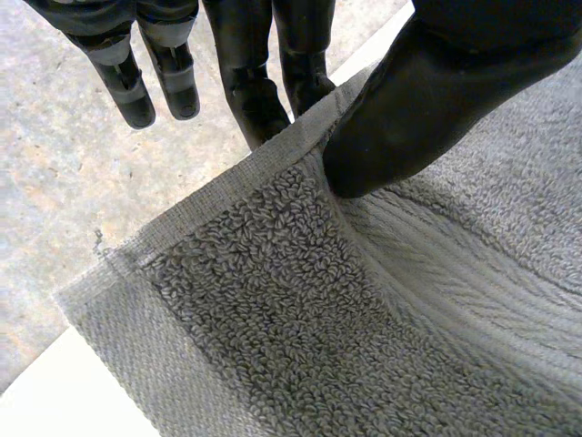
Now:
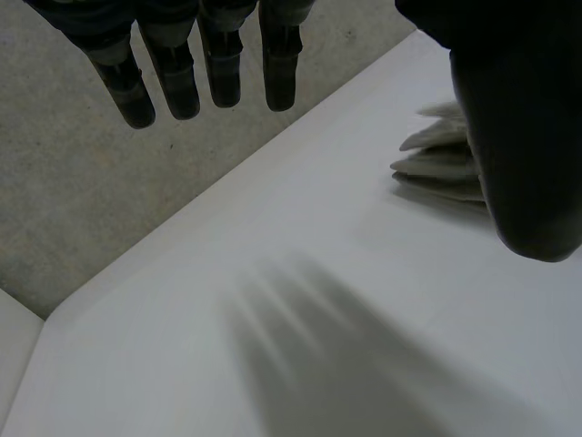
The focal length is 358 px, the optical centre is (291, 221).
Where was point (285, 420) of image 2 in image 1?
out of view
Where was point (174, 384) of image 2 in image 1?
out of view
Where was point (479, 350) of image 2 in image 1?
out of view
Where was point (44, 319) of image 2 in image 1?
out of view
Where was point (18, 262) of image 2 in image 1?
out of view
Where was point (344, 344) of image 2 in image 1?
out of view
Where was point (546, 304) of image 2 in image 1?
out of view
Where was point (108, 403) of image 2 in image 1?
out of view
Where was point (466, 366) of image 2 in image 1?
out of view
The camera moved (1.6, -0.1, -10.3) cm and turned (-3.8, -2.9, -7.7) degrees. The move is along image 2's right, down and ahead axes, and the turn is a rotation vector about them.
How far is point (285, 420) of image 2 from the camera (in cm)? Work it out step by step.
Same point in image 1: out of view, so can't triangulate
Depth: about 19.8 cm
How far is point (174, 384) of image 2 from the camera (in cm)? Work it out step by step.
Same point in image 1: out of view, so can't triangulate
Depth: about 27.0 cm
